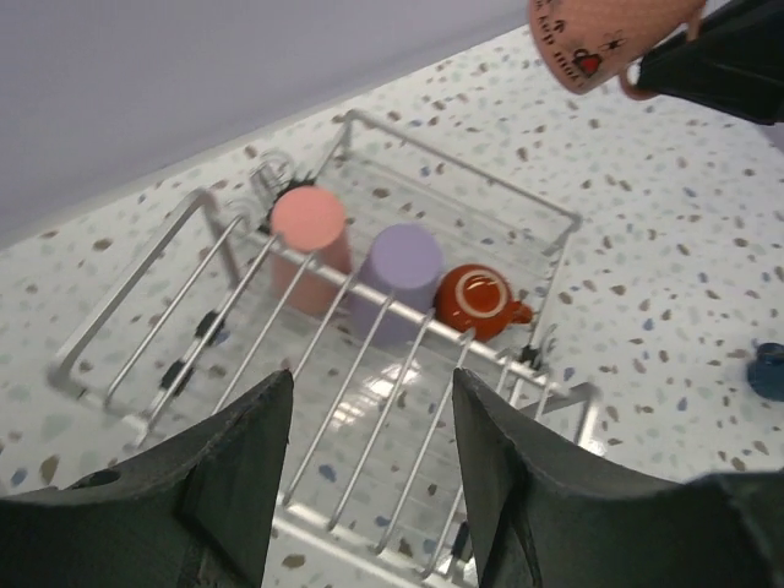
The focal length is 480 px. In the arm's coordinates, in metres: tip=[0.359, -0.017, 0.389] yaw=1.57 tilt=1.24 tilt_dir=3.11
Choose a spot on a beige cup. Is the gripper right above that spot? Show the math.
Beige cup: pixel (589, 42)
Where the gripper would land: (343, 462)
Error right in the picture ≈ 0.121 m
Error up in the picture ≈ 0.204 m
Picture right, in the arm's axes = (cos(yaw), sin(yaw)) = (cos(1.57), sin(1.57)) = (0.001, 1.000)
Picture up, in the arm's axes = (-sin(yaw), cos(yaw)) = (-1.000, 0.001)
Move = error right * picture right + error up * picture up = 0.121 * (0.001, 1.000) + 0.204 * (-1.000, 0.001) = (-0.204, 0.121) m
Goal = tip + move = (0.359, -0.017) + (-0.204, 0.121) = (0.155, 0.104) m
Distance to move = sqrt((-0.204)^2 + 0.121^2) = 0.237 m
Lined up (within 0.02 m)? 0.237 >= 0.02, so no
